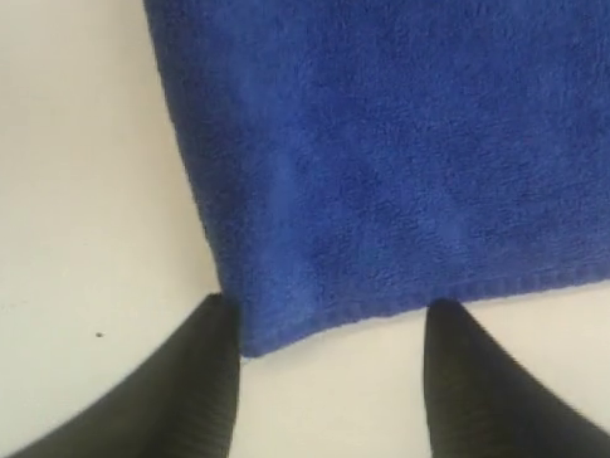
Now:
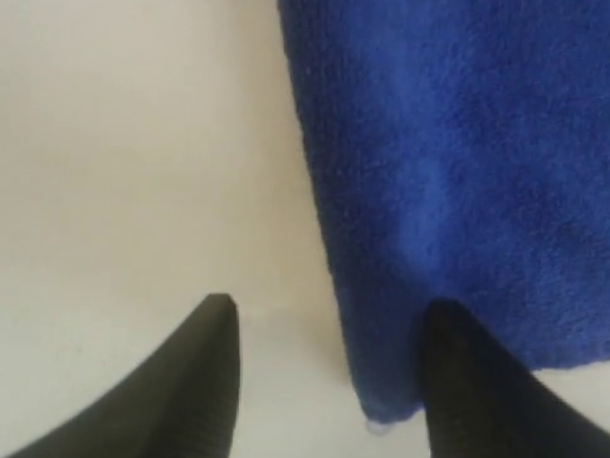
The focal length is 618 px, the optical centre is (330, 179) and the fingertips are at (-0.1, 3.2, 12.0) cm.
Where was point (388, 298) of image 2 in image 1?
[250, 256]
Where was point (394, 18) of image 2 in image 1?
[241, 46]
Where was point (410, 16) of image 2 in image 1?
[256, 45]
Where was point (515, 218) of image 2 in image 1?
[345, 199]
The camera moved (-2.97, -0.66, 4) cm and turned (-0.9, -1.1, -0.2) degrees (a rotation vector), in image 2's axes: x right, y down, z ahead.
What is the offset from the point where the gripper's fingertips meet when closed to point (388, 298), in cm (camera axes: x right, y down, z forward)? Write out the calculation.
Match in image 1: (250, 256)
Lens distortion: small
Without the rotation = (250, 256) rotated by (0.9, 1.1, 0.2) degrees = (262, 246)
Parallax in x = 262 - 388 = -126 px
Pixels from centre = 262 - 330 = -68 px
Depth = (focal length × move right - pixels from centre × move ahead) / parallax = (618 × (-2.97) - (-68) × 4) / (-126) = (-1835.46 - (-272)) / (-126) = -1563.46 / (-126) = 12.4 cm
Right of the camera = (x - centre x) × depth / focal length = (388 - 330) × 12.4 / 618 = 1.2 cm
Down from the camera = (y - centre y) × depth / focal length = (298 - 179) × 12.4 / 618 = 2.4 cm
Offset = (right, down, depth) - fingertips = (1.2, 2.4, 12.4) - (-0.1, 3.2, 12.0) = (1.3, -0.8, 0.4) cm
Between the fingers? maybe
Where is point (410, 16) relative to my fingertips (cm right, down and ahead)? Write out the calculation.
Match in image 1: (256, 45)
Lens distortion: small
Without the rotation = (256, 45) rotated by (0.9, 1.1, 0.2) degrees = (268, 35)
Parallax in x = 268 - 410 = -142 px
Pixels from centre = 268 - 330 = -62 px
Depth = (focal length × move right - pixels from centre × move ahead) / parallax = (618 × (-2.97) - (-62) × 4) / (-142) = (-1835.46 - (-248)) / (-142) = -1587.46 / (-142) = 11.2 cm
Right of the camera = (x - centre x) × depth / focal length = (410 - 330) × 11.2 / 618 = 1.4 cm
Down from the camera = (y - centre y) × depth / focal length = (16 - 179) × 11.2 / 618 = -3.0 cm
Offset = (right, down, depth) - fingertips = (1.4, -3.0, 11.2) - (-0.1, 3.2, 12.0) = (1.5, -6.2, -0.8) cm
Between the fingers? no
